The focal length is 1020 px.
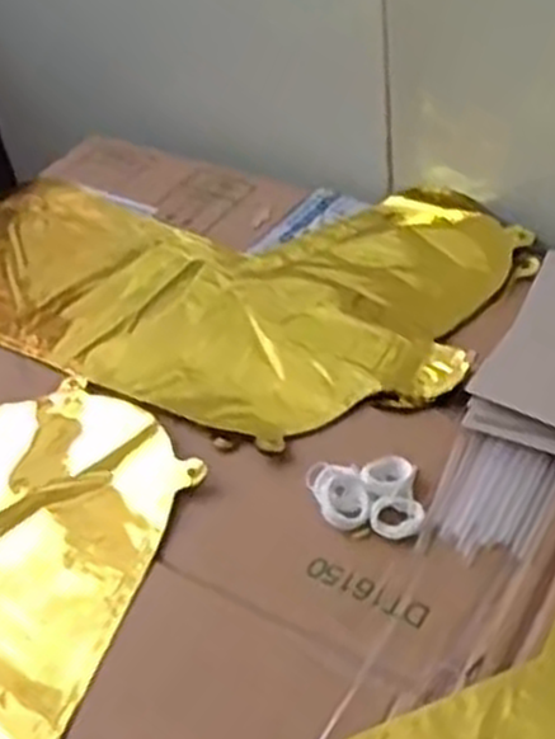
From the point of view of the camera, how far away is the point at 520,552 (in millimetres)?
497

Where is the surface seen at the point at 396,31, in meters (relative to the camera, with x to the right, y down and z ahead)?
(0.078, -0.220, 0.657)

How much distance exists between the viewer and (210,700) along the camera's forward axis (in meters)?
0.455

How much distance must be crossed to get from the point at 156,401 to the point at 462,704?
0.252 metres

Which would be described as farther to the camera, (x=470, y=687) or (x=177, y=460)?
(x=177, y=460)

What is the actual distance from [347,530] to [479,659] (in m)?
0.095

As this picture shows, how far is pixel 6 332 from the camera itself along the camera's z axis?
0.660 metres

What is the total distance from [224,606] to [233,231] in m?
0.318

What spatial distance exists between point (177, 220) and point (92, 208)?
0.068 meters

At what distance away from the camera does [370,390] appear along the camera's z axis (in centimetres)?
58.4

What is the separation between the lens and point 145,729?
0.450 m

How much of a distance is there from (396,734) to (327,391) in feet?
0.691

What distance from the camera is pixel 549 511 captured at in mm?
514

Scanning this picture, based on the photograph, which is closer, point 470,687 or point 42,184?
point 470,687

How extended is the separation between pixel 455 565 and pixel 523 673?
65 millimetres

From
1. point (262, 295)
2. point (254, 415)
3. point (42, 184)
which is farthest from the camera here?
point (42, 184)

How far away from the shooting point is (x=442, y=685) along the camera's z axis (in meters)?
0.449

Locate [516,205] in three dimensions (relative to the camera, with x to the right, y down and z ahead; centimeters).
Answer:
(15.9, -10.9, 67.2)

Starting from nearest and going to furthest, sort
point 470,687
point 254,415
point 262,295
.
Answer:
point 470,687
point 254,415
point 262,295

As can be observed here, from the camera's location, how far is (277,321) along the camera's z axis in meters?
0.633

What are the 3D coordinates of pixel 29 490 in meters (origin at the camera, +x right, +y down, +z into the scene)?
(-0.133, 0.065, 0.549)

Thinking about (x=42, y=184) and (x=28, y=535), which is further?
(x=42, y=184)

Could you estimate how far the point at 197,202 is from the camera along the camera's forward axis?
2.487 ft
